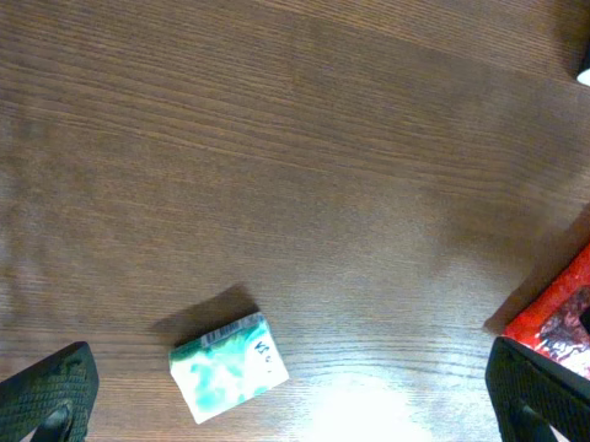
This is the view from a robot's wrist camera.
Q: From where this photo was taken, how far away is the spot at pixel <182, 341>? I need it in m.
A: The estimated depth of the spot at pixel <182, 341> from the camera is 0.301 metres.
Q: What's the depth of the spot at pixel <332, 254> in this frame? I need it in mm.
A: The spot at pixel <332, 254> lies at roughly 315 millimetres from the camera.
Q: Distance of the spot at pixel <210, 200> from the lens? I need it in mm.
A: The z-distance from the camera to the spot at pixel <210, 200> is 286 millimetres.
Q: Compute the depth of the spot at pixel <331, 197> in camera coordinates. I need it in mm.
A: Along the camera's viewing axis, the spot at pixel <331, 197> is 306 millimetres out.
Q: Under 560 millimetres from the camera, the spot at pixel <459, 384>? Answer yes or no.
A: Yes
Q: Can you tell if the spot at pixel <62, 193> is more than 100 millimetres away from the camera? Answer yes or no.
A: Yes
